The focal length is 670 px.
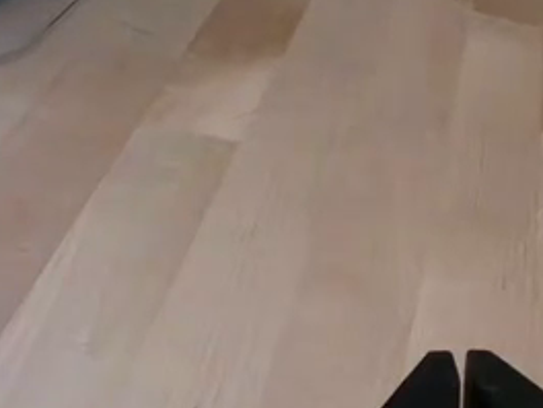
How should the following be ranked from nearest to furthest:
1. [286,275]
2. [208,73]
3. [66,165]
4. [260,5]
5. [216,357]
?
[216,357], [286,275], [66,165], [208,73], [260,5]

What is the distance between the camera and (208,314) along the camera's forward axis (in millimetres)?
256

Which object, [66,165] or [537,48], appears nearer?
[66,165]

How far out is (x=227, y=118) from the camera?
1.091ft

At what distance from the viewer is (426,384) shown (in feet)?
0.28

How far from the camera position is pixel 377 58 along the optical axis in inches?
14.56

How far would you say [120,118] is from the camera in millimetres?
330

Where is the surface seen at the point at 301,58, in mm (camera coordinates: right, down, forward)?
(17, -77, 367)

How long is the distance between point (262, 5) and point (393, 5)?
78 mm

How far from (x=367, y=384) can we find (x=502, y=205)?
11.6 cm

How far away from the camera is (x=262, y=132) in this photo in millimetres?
326

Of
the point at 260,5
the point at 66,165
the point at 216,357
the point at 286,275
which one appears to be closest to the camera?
the point at 216,357

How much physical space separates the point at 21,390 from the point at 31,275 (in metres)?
0.05

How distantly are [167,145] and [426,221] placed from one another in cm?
12.2

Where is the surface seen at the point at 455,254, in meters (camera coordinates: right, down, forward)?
(0.079, 0.021, 0.277)

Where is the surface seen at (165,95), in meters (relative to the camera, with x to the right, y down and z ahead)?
(-0.049, -0.051, 0.343)

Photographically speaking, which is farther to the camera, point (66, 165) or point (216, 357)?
point (66, 165)

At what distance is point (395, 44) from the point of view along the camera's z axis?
38.0 centimetres

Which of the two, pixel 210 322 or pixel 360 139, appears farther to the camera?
pixel 360 139

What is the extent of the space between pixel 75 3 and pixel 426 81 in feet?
0.63

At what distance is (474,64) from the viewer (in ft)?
1.21

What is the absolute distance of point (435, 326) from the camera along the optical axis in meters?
0.25

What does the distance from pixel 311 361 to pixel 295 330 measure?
1.5cm
